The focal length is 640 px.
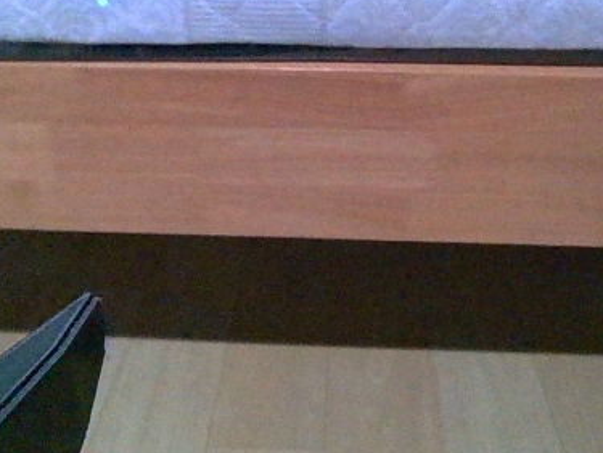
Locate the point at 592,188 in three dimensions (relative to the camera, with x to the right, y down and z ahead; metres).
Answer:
(0.251, -0.033, 0.542)

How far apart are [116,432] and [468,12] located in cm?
59.2

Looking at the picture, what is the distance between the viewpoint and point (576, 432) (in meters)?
0.733

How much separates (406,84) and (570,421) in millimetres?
475

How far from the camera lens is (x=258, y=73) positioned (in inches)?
20.12

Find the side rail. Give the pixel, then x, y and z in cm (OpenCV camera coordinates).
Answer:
(322, 155), at (1.8, -6.1, 54.5)

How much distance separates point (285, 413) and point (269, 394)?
36mm

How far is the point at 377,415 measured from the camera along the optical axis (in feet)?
2.516

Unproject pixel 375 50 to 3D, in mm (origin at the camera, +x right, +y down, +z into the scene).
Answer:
(61, -146, 521)

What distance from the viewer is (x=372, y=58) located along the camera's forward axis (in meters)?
0.518

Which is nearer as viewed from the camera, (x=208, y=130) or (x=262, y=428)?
(x=208, y=130)

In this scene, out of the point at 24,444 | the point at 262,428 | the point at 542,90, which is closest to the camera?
the point at 24,444

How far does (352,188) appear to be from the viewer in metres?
0.560

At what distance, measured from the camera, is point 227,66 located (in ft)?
1.684

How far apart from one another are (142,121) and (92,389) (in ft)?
1.536

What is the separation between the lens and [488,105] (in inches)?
20.07

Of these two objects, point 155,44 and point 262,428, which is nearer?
point 155,44

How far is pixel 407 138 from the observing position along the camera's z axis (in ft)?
1.745
